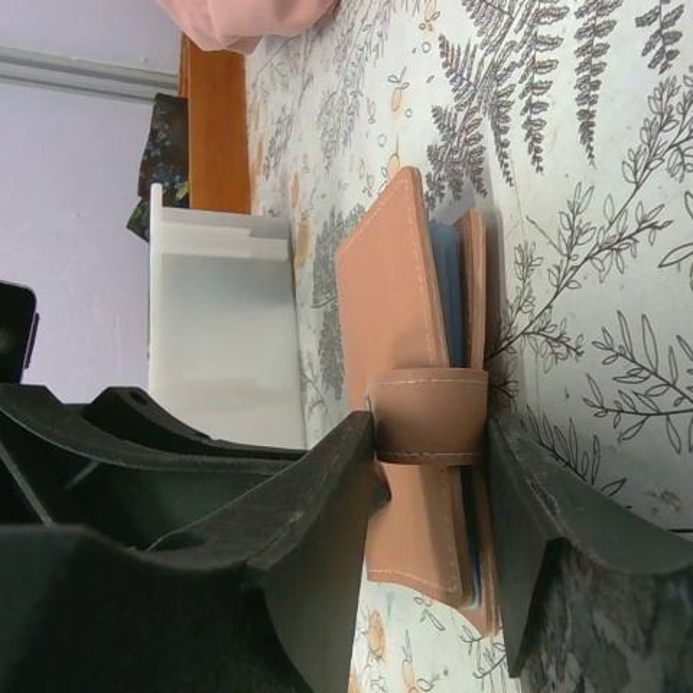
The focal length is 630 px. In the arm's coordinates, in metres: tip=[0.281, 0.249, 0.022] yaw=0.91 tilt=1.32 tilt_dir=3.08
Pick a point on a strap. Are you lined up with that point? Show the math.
Strap: at (428, 400)
Spot straight below the gripper: (428, 430)
Error right in the image ≈ 0.010 m
Error up in the image ≈ 0.008 m
Image right, in the arm's axes = (cos(yaw), sin(yaw)) = (cos(0.91), sin(0.91)) = (0.614, 0.790)
Image up, in the arm's axes = (-sin(yaw), cos(yaw)) = (-0.790, 0.614)
Move = error right × image right + error up × image up = 0.010 × (0.614, 0.790) + 0.008 × (-0.790, 0.614) = (0.000, 0.013) m
Target = tip + move = (0.281, 0.249) + (0.000, 0.013) = (0.281, 0.262) m
Length of the move = √(0.000² + 0.013²) = 0.013 m
Lined up (within 0.02 m)? 0.013 < 0.02, so yes
